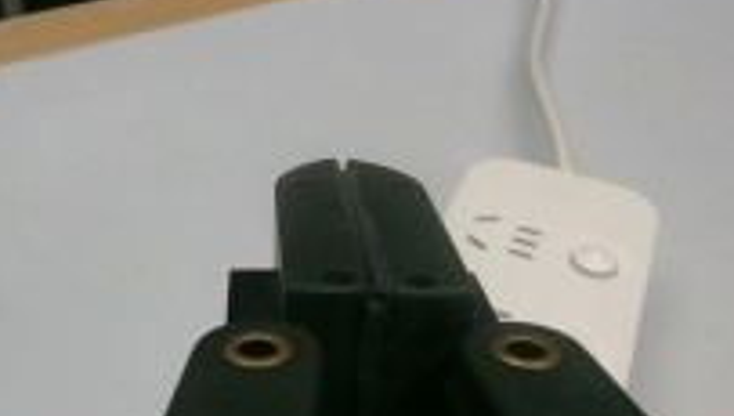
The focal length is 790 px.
Depth-wise, which is further back, the surface at <406, 312> or the surface at <84, 77>? Tell me briefly.
The surface at <84, 77> is further.
Which one's further back, the surface at <670, 150> or the surface at <489, 30>? Tell me briefly.
The surface at <489, 30>.
which is deeper the surface at <287, 406> or the surface at <479, 92>
Tell me briefly.
It's the surface at <479, 92>.
